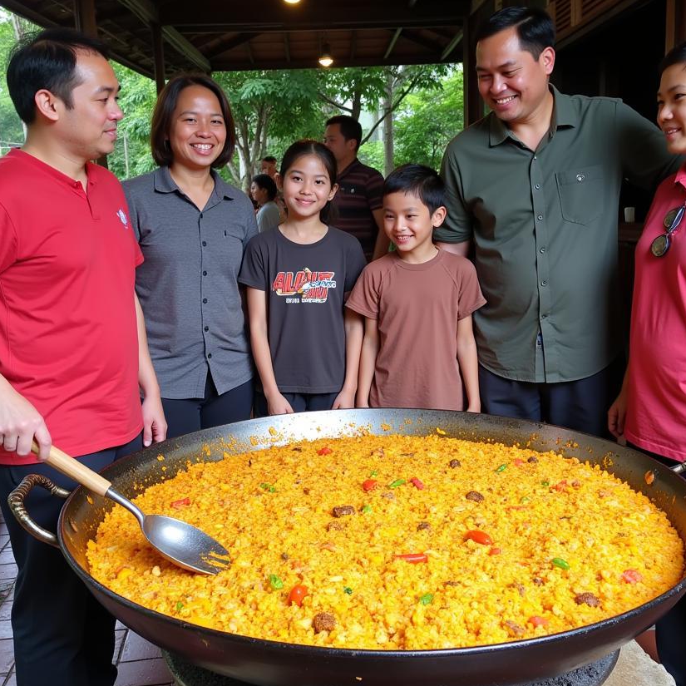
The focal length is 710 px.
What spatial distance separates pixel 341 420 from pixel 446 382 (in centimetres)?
54

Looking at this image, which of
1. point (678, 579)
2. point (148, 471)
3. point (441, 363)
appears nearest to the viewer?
point (678, 579)

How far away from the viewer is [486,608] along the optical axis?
117cm

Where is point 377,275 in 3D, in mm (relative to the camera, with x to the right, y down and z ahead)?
(126, -241, 2518)

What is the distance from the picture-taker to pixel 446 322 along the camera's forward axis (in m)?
2.44

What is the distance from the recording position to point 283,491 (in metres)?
1.69

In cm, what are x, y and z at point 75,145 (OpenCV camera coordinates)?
(-67, -49, 176)

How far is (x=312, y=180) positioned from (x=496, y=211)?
69 centimetres

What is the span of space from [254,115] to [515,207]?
1555 cm

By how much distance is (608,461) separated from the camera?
1.72 m

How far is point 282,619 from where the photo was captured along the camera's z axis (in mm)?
1171

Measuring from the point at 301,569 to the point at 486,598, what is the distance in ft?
1.10

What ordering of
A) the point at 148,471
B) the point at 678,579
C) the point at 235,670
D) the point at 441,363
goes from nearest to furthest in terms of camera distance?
the point at 235,670 → the point at 678,579 → the point at 148,471 → the point at 441,363

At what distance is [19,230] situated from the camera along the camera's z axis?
63.5 inches

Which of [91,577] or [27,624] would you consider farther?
[27,624]

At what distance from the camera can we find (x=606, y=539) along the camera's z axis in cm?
141

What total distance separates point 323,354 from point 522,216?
2.82ft

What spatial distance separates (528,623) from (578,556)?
0.83 ft

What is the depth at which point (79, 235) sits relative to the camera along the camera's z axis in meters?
1.74

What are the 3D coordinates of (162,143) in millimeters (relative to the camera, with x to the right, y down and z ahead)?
(-628, -696, 2462)

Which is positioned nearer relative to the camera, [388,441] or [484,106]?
[388,441]

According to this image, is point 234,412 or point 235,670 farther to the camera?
point 234,412

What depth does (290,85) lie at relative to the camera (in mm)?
13291
